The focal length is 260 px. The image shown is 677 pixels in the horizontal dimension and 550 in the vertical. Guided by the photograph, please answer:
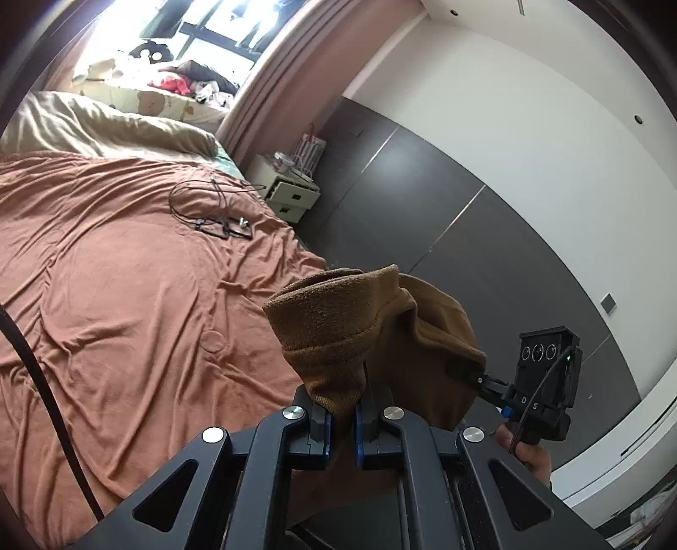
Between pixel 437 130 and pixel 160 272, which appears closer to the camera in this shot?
pixel 160 272

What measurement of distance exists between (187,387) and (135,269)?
0.970 ft

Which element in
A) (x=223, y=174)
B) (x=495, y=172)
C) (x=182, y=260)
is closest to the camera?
(x=182, y=260)

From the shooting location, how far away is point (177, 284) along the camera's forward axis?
19.24 inches

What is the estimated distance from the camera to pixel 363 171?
5.341ft

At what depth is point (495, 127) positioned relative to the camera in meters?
1.117

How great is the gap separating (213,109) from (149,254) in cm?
138.3

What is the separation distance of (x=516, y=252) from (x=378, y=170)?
1.002 metres

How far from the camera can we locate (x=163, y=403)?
307 mm

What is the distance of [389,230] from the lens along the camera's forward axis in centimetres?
156.9

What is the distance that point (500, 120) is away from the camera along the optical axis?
1090 millimetres

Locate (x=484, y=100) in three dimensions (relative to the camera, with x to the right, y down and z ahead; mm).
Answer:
(915, -1220, 1113)

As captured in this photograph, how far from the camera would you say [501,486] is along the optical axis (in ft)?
0.154

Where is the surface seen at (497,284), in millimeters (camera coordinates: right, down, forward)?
(851, -53, 1225)

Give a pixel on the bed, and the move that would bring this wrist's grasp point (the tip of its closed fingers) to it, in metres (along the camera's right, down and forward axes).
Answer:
(127, 296), offset (-0.410, -0.029, 0.249)

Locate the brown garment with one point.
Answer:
(372,334)

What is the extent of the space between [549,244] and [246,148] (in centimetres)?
195.4

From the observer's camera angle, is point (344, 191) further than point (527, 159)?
Yes

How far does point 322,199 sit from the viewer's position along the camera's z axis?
5.988ft
